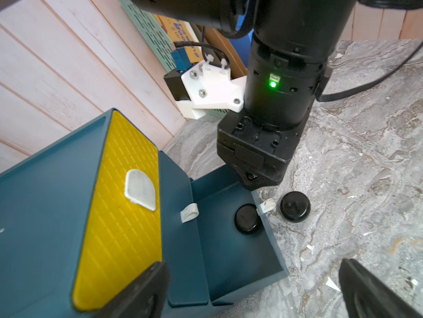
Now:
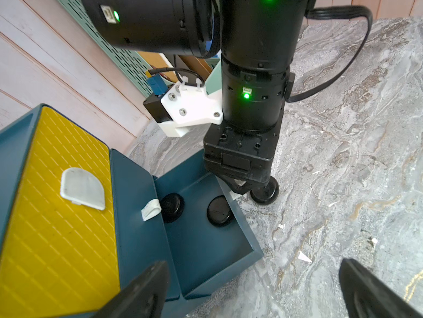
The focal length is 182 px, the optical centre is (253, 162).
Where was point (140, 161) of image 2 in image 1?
[177, 160]
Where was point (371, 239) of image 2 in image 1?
[411, 279]
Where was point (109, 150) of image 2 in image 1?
[158, 152]
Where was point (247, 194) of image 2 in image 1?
[276, 207]
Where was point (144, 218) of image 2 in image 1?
[182, 220]
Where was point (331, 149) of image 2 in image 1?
[370, 174]
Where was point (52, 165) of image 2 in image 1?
[118, 165]
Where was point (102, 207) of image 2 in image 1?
[153, 208]
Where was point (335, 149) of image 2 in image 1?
[375, 175]
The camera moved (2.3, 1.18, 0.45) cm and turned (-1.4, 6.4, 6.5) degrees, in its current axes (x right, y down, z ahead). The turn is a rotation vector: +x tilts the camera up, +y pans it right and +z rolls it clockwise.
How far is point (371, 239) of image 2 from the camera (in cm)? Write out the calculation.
Same point in image 1: (411, 279)
Lens distortion: small, but non-square pixels can throw off triangulation
Depth by eye ≈ 23.8 cm
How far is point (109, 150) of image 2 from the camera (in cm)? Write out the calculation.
Same point in image 1: (158, 152)
Lens distortion: small
Corrected for the turn = (158, 152) rotated by (1.4, -6.4, -6.5) degrees = (129, 159)
Parallax in x = 129 - 109 = 20 px
Pixels from centre = 129 - 253 = -124 px
Depth = (focal length · move right - pixels from centre · move ahead) / parallax = (182 · 2.3 - (-124) · 0.45) / 20 = (418.6 - (-55.8)) / 20 = 474.4 / 20 = 23.7 cm
